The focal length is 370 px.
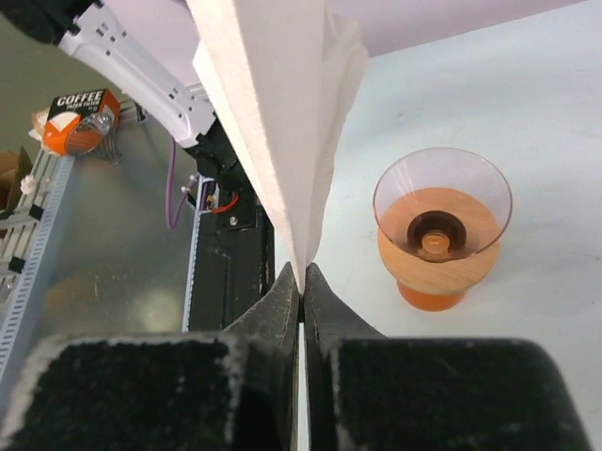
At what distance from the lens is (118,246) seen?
685 mm

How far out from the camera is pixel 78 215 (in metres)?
0.759

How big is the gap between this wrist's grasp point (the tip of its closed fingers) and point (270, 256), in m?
0.443

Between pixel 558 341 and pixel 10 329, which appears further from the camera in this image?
pixel 10 329

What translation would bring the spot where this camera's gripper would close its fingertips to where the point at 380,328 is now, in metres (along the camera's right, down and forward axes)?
(0.102, 0.117, 0.341)

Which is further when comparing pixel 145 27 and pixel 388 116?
pixel 145 27

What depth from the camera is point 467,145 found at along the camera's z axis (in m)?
0.584

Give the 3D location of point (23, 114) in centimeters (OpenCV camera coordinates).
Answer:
(-105.7, -42.8, 136.7)

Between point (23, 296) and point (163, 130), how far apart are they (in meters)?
0.428

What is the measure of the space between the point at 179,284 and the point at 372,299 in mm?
317

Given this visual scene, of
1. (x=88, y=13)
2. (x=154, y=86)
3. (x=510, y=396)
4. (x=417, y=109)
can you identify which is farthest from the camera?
(x=417, y=109)

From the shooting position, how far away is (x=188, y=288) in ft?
1.963

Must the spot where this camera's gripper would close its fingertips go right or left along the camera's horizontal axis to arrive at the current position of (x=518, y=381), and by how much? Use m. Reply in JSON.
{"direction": "right", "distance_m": 0.020}

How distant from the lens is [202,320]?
564 mm

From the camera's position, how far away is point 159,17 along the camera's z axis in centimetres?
71.5

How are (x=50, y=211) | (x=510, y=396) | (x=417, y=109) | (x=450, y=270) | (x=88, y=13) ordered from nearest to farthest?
(x=510, y=396)
(x=450, y=270)
(x=88, y=13)
(x=417, y=109)
(x=50, y=211)

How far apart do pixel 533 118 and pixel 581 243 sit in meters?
0.219

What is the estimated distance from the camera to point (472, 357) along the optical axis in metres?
0.033

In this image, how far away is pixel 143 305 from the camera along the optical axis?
0.607m

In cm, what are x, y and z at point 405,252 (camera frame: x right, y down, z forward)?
(10.4, 2.5, 38.1)

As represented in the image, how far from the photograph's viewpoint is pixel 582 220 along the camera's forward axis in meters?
0.482

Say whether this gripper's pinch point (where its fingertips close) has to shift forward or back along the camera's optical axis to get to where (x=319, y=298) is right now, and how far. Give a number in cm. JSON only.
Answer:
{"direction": "back", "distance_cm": 4.6}

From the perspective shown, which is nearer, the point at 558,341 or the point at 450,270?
the point at 450,270

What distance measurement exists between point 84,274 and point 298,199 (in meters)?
0.709

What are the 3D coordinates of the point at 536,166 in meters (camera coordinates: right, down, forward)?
(0.340, -0.090, 0.535)

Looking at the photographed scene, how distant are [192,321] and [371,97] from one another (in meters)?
0.506

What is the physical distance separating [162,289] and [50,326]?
0.223 m
